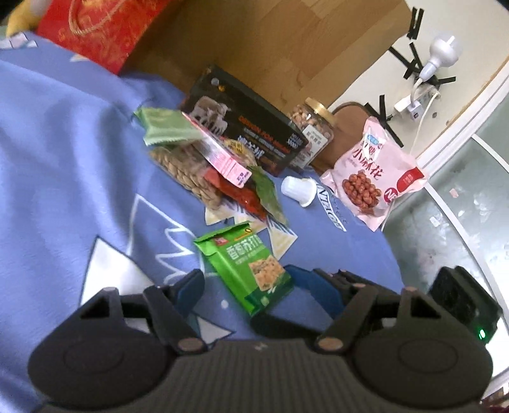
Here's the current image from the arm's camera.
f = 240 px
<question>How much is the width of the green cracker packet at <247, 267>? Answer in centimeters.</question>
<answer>~7.1 centimeters</answer>
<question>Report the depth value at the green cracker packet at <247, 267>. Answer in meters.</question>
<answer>~0.176 meters</answer>
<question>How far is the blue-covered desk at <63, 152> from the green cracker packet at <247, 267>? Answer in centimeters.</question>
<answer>~17.4 centimeters</answer>
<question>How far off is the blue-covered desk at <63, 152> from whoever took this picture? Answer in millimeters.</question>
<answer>~132 millimeters</answer>
